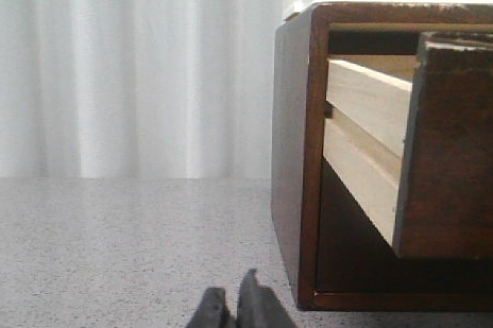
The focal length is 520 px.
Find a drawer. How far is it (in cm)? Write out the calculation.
Pixel: (451, 139)
Endpoints: (451, 33), (451, 257)
Span in pixels = 257 - 33 = 224 px
True span ≈ 7.9 cm
Distance from the camera = focal length * true span / span in pixels = 520 * 7.9 / 224 = 18.3 cm
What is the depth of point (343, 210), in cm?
36.0
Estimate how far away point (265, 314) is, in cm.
9.8
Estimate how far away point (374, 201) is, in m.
0.233
